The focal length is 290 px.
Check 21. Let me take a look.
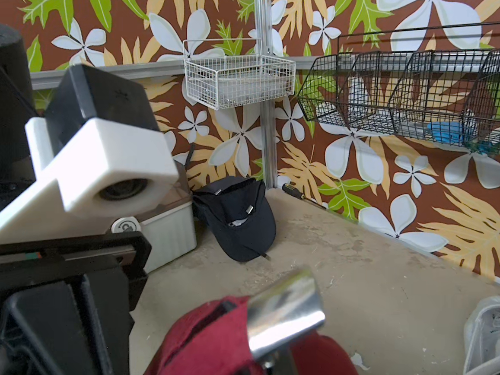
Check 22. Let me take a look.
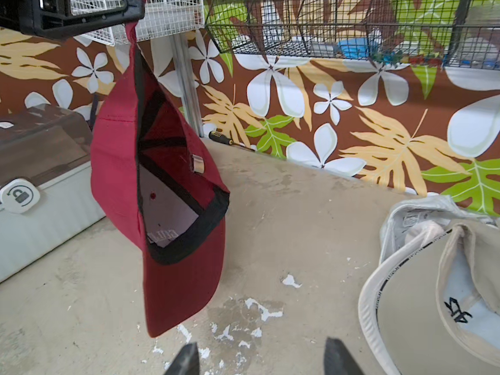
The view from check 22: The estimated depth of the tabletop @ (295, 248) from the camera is 53 cm.
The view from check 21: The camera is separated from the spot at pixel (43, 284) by 13 cm.
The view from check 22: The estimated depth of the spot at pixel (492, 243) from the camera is 37 cm.
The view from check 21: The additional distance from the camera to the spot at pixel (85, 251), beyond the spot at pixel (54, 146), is 4 cm.
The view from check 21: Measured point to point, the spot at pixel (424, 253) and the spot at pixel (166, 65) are 75 cm apart.
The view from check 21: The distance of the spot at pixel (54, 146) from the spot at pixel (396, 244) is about 74 cm.
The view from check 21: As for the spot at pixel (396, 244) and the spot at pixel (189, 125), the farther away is the spot at pixel (189, 125).
